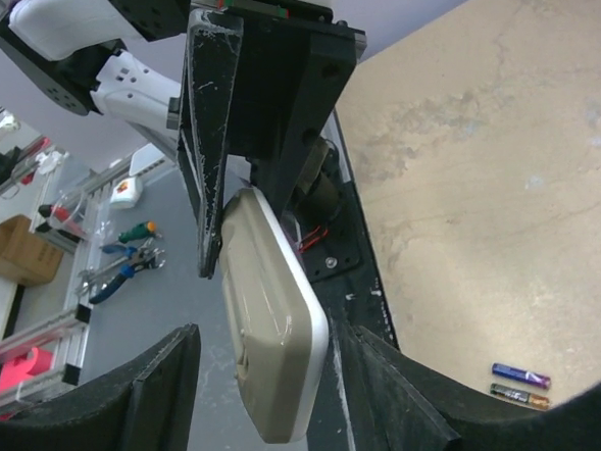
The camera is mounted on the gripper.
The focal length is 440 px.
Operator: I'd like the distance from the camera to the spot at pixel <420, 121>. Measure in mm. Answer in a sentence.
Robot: The camera is 584 millimetres from the spot at pixel <420, 121>.
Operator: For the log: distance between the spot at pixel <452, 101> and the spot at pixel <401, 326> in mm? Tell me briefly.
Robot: ~298 millimetres
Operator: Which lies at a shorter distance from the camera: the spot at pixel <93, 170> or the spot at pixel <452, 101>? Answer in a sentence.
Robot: The spot at pixel <452, 101> is nearer.
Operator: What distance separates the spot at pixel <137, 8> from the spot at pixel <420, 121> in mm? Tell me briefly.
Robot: roughly 395 millimetres
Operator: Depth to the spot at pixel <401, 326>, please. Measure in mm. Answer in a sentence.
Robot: The spot at pixel <401, 326> sits about 460 millimetres away.
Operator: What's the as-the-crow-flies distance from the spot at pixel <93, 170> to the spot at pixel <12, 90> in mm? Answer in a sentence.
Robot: My estimate is 246 millimetres.
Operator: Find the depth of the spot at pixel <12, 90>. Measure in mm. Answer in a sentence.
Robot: The spot at pixel <12, 90> sits about 846 millimetres away.
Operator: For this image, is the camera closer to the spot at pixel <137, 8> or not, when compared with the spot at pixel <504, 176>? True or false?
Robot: true
